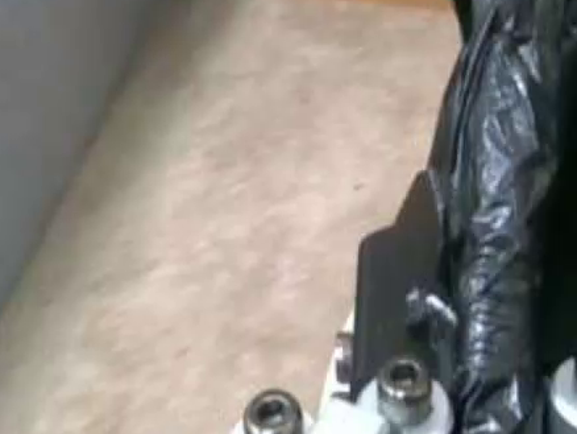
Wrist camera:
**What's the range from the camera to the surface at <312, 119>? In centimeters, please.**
Its depth is about 69.7 cm.

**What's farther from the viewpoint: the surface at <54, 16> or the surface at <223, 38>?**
I think the surface at <223, 38>.

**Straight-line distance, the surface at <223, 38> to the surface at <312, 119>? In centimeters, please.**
It's about 18.8 cm.

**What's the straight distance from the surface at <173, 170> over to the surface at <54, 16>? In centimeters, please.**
Somewhere around 15.5 cm.

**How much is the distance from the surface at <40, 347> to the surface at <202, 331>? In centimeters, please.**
That's roughly 14.5 cm.

